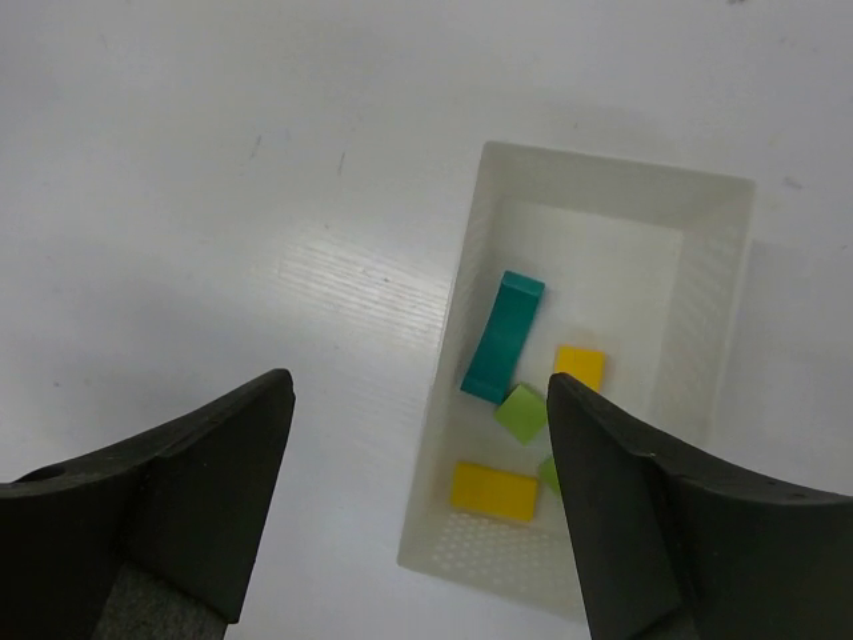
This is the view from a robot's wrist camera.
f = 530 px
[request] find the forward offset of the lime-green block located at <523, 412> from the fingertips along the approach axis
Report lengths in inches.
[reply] 3.0 inches
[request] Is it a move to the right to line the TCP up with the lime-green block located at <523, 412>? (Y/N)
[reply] Y
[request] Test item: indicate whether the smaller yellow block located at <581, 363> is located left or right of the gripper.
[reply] right
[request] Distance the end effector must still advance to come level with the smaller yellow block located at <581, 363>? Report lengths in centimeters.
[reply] 9.4 centimeters
